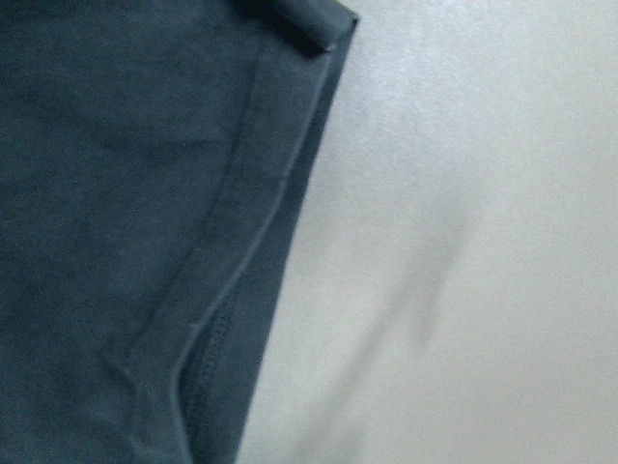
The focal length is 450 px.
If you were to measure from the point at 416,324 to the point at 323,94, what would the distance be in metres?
0.100

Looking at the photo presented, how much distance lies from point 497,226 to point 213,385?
0.431ft

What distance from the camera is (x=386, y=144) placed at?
173 millimetres

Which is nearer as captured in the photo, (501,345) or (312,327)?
(312,327)

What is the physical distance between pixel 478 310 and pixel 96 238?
0.154 meters

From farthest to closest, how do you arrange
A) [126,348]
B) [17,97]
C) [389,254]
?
[389,254] > [126,348] > [17,97]

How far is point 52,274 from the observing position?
5.80 inches

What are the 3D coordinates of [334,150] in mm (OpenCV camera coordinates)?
(9, -30, 167)

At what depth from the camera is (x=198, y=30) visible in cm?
14.8

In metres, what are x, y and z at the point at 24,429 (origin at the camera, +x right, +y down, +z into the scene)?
(-0.097, 0.067, 0.150)

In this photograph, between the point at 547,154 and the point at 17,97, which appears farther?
the point at 547,154

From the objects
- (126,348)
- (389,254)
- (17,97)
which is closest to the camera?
(17,97)

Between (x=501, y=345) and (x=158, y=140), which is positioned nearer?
(x=158, y=140)

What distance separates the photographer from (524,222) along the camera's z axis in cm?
19.4

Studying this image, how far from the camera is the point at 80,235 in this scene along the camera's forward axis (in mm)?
148

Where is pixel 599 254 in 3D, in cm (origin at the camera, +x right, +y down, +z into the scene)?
(13.4, 1.1, 20.7)

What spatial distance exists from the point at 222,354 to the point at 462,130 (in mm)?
128

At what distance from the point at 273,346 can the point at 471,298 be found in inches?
3.44

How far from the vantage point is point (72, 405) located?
0.499 ft

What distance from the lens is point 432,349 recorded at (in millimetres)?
189

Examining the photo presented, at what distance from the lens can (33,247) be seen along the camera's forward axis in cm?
14.5

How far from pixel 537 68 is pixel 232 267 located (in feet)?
0.492

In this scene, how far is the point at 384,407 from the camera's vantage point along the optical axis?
0.186 meters
